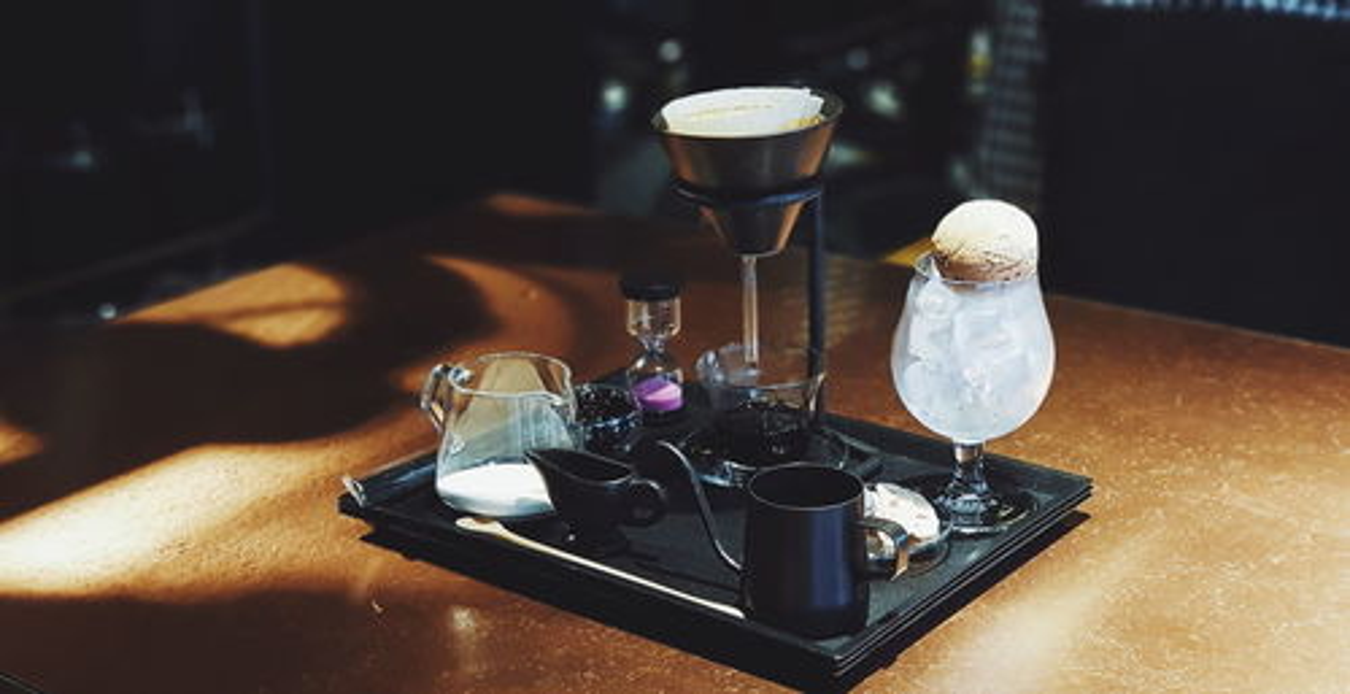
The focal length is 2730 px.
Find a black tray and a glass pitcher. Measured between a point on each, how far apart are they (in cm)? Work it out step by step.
Black tray: at (706, 579), depth ≈ 157.8 cm
Glass pitcher: at (498, 428), depth ≈ 169.0 cm
Difference across the image ≈ 15.3 cm
Depth difference = 169.0 - 157.8 = 11.2 cm
Distance = √(difference across the image² + depth difference²) = √(15.3² + 11.2²) = 19.0 cm
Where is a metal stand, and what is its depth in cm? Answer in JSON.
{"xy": [814, 252], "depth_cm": 174.7}
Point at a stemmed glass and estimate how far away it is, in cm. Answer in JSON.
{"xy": [973, 379], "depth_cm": 161.1}
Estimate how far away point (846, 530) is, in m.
1.484
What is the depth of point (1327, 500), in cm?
169.0
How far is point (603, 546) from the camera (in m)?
1.621
